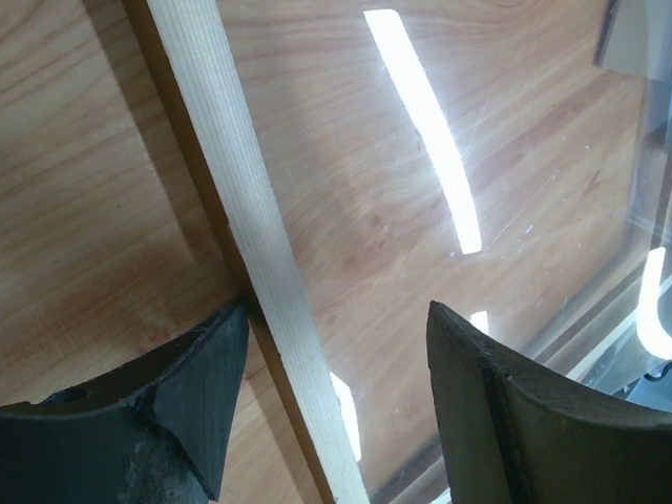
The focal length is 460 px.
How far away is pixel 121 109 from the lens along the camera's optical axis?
114 mm

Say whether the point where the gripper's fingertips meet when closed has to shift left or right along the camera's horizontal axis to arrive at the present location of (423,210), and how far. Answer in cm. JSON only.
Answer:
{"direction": "right", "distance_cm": 3.8}

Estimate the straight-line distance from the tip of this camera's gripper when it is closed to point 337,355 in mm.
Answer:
49

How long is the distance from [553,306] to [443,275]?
0.140 m

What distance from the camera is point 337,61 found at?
0.149 metres

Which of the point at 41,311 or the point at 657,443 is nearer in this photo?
the point at 657,443

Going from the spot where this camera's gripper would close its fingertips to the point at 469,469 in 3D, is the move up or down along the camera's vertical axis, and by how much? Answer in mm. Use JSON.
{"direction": "down", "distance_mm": 29}

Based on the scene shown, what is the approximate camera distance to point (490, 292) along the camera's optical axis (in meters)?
0.257

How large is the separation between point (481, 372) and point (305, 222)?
0.088 m

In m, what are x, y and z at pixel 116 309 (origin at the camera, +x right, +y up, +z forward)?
(-0.062, -0.016, 0.128)

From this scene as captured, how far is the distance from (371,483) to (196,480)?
16.9 centimetres

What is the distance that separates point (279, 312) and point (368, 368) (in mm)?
72

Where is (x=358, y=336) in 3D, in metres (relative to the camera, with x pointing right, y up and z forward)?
(0.010, -0.037, 0.197)

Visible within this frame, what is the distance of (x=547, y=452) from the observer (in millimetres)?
64

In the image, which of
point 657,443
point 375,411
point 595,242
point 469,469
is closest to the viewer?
point 657,443

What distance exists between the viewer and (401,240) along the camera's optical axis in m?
0.196

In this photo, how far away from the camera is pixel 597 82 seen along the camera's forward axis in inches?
10.30

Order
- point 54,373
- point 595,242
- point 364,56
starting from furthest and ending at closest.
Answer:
1. point 595,242
2. point 364,56
3. point 54,373

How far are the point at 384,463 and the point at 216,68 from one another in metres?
0.209

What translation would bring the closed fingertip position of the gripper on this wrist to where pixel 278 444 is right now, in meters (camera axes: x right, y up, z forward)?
(-0.024, -0.061, 0.037)

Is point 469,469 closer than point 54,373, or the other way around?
point 469,469

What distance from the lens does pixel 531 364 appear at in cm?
9.4

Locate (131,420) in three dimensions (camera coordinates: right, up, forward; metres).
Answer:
(-0.029, -0.024, 0.063)

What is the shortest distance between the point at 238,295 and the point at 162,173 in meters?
0.048

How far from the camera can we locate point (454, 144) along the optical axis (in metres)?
0.198

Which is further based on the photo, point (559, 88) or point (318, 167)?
point (559, 88)

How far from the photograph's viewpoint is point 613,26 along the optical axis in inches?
9.85
